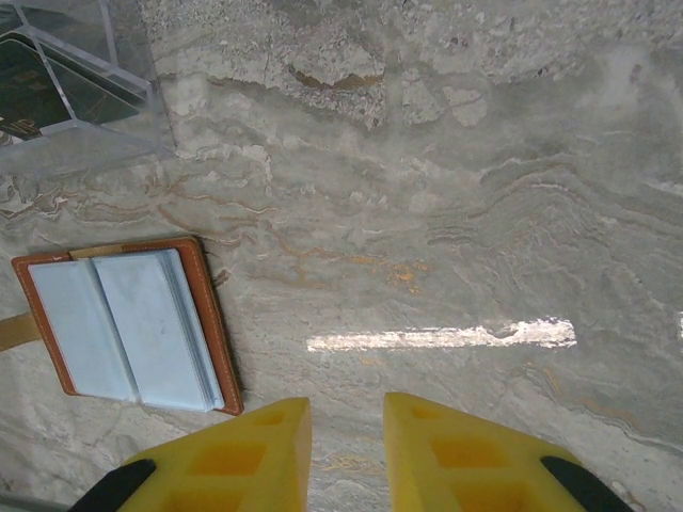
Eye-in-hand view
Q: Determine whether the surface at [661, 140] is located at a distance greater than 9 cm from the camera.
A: Yes.
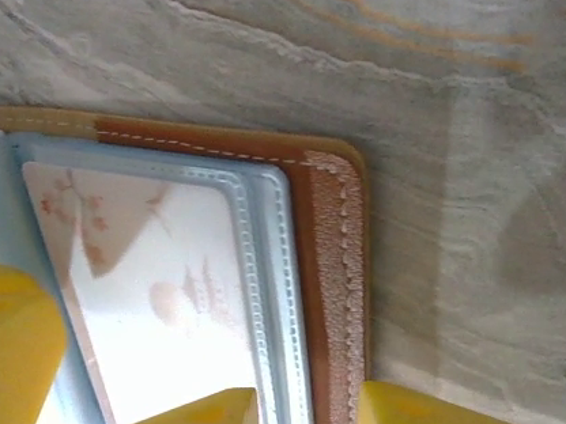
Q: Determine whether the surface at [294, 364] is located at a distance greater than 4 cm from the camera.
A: Yes.
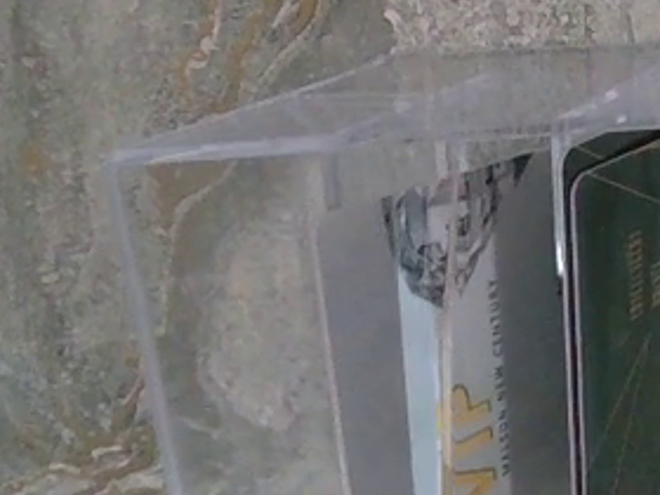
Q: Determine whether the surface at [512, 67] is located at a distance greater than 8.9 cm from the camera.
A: Yes.
